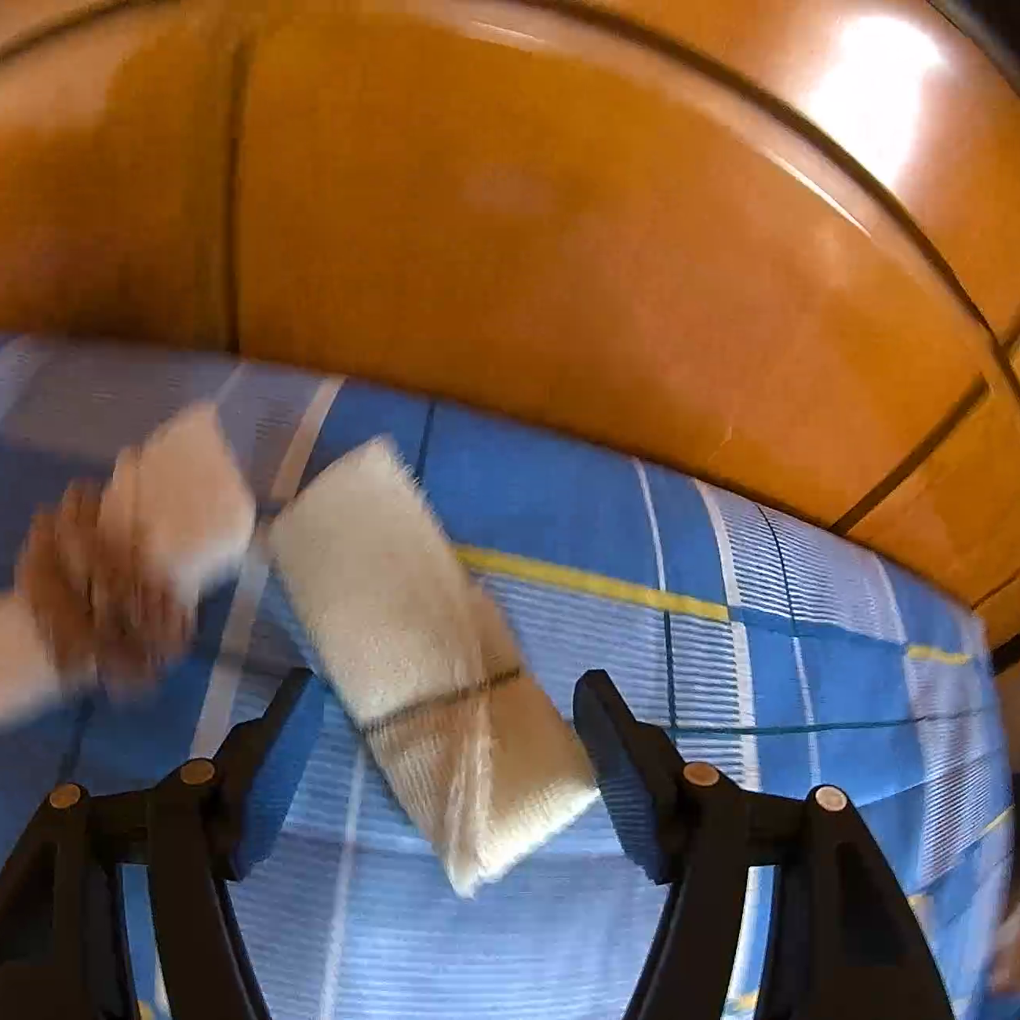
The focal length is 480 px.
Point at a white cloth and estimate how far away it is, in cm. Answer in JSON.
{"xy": [476, 752], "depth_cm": 10.5}
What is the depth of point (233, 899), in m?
0.087
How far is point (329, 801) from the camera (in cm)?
10.8
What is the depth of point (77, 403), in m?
0.150
